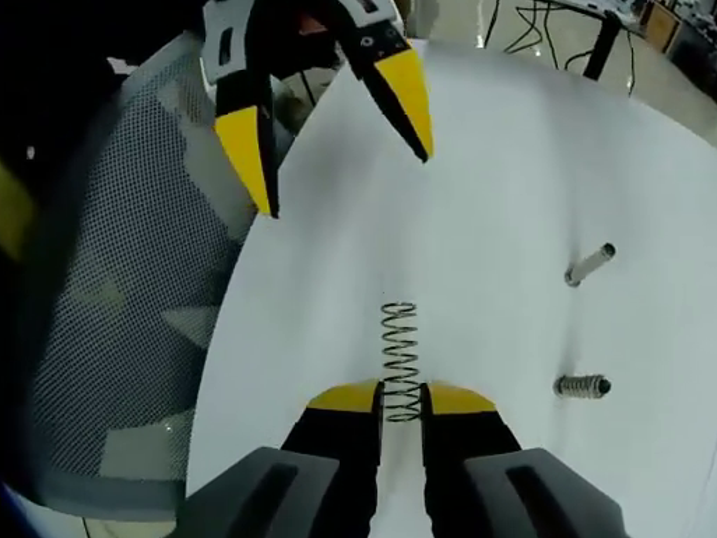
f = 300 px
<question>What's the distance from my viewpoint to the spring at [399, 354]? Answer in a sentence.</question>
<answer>The distance from the camera to the spring at [399, 354] is 8 in.</answer>
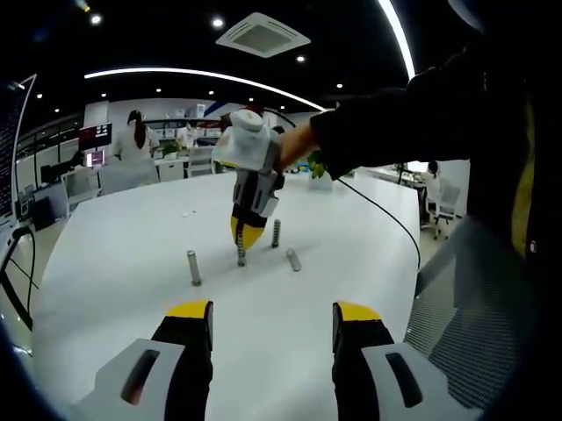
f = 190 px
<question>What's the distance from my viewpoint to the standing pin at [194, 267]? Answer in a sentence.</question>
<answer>The distance from the camera to the standing pin at [194, 267] is 9 in.</answer>
